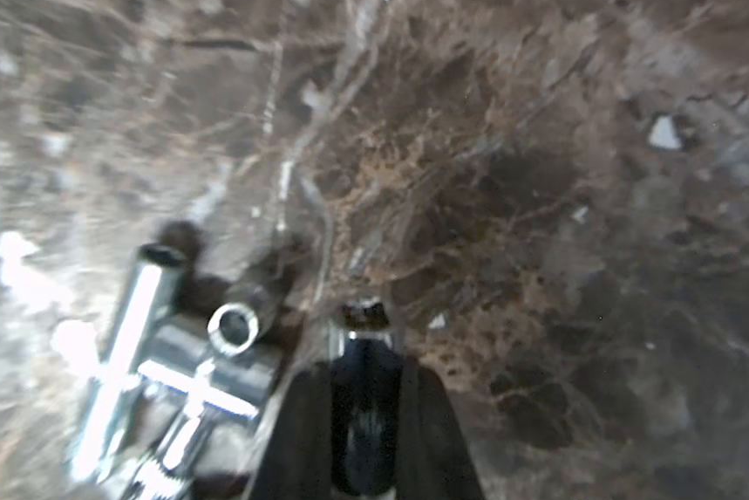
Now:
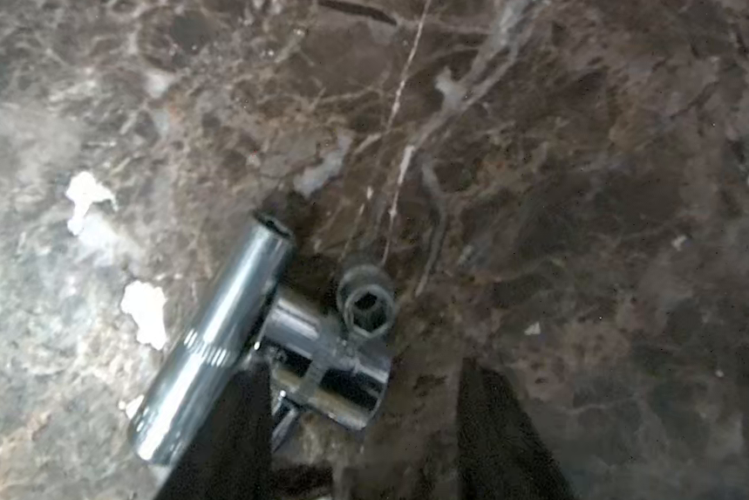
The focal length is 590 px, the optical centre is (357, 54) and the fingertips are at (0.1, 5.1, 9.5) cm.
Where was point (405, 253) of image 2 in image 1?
[298, 264]
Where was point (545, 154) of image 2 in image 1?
[421, 147]
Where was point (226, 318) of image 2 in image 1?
[136, 347]
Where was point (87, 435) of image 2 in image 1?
[46, 459]
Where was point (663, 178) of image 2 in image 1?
[552, 151]
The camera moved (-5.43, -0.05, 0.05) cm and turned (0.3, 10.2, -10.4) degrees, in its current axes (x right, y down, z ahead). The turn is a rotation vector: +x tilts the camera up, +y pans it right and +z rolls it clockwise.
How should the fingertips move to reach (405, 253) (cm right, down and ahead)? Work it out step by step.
In image 1: (298, 264)
Lens distortion: small
Corrected for the turn = (298, 264) rotated by (-0.3, -10.2, 10.4) degrees = (150, 252)
Disparity in x = 150 - 405 = -255 px
Pixels from centre = 150 - 357 = -207 px
Depth = (focal length · move right - pixels from centre · move ahead) / disparity = (590 · (-5.43) - (-207) · 0.05) / (-255) = (-3203.7 - (-10.35)) / (-255) = -3193.35 / (-255) = 12.5 cm
Right of the camera ≈ 1.0 cm
Down from the camera ≈ 3.9 cm
From the fingertips = (right, down, depth) - fingertips = (1.0, 3.9, 12.5) - (0.1, 5.1, 9.5) = (0.9, -1.2, 3.0) cm
Is that point where the fingertips would close? no
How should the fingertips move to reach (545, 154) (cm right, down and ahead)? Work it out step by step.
In image 1: (421, 147)
Lens distortion: small
Corrected for the turn = (421, 147) rotated by (-0.3, -10.2, 10.4) degrees = (298, 151)
Disparity in x = 298 - 545 = -247 px
Pixels from centre = 298 - 357 = -59 px
Depth = (focal length · move right - pixels from centre · move ahead) / disparity = (590 · (-5.43) - (-59) · 0.05) / (-247) = (-3203.7 - (-2.95)) / (-247) = -3200.75 / (-247) = 13.0 cm
Right of the camera ≈ 4.1 cm
Down from the camera ≈ 2.0 cm
From the fingertips = (right, down, depth) - fingertips = (4.1, 2.0, 13.0) - (0.1, 5.1, 9.5) = (4.0, -3.1, 3.5) cm
Is that point where the fingertips would close? no
